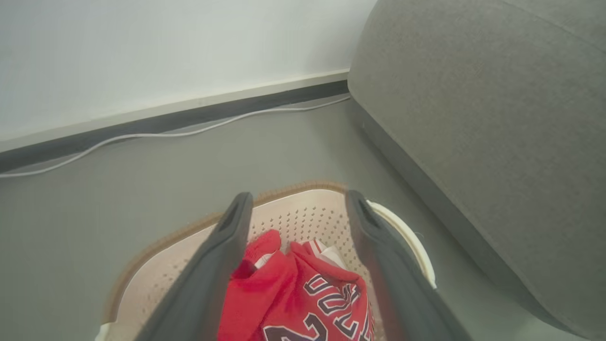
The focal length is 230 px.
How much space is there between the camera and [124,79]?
1.366 feet

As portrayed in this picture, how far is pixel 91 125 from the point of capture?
0.442m

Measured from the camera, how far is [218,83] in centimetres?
50.7

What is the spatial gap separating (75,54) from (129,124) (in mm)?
151

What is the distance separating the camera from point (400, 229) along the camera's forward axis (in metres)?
0.249

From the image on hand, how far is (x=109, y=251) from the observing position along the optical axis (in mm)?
369

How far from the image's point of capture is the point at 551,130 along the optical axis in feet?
0.717

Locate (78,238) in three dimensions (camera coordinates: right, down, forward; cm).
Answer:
(-38.8, 10.0, 37.5)

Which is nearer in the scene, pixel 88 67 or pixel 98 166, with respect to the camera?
pixel 88 67

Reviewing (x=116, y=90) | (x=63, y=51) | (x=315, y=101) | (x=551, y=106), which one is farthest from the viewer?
(x=315, y=101)

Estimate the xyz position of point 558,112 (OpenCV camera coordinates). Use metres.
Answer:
(0.246, -0.066, 0.211)

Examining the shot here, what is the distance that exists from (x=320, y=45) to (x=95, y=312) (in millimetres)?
657

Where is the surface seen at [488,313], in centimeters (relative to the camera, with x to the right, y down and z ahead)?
(30.1, 22.0, 36.4)

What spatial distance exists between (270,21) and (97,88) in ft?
1.143

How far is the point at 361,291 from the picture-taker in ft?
0.862

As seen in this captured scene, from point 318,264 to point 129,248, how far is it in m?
0.317

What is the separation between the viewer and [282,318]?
11.13 inches

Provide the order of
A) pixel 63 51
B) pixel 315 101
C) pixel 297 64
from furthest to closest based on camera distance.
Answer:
pixel 315 101, pixel 297 64, pixel 63 51

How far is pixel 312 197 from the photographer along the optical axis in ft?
1.009

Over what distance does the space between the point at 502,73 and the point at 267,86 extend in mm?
452

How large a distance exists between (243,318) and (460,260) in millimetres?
384

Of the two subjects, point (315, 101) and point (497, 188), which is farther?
point (315, 101)

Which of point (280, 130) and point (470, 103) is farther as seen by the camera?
point (280, 130)
